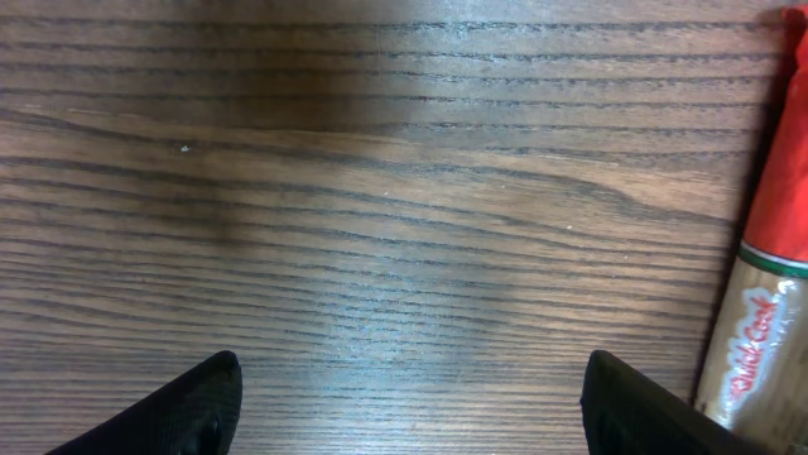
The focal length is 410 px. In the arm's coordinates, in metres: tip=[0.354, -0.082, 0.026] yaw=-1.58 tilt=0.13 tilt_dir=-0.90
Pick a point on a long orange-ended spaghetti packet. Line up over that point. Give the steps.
Long orange-ended spaghetti packet: pixel (753, 386)
Where the gripper would land: (390, 297)
Offset right in the image ≈ 0.123 m
Offset up in the image ≈ -0.034 m
Image right, in the arm's axes = (cos(yaw), sin(yaw)) = (cos(-1.58), sin(-1.58)) = (-0.009, -1.000)
Image up, in the arm's axes = (-sin(yaw), cos(yaw)) = (1.000, -0.009)
Move = offset right × image right + offset up × image up = 0.123 × (-0.009, -1.000) + (-0.034) × (1.000, -0.009) = (-0.035, -0.123) m
Goal = tip + move = (0.354, -0.082) + (-0.035, -0.123) = (0.319, -0.205) m
Length of the move = √((-0.035)² + (-0.123)²) = 0.128 m
Lined up to begin with (within 0.02 m)? 0.128 ≥ 0.02, so no
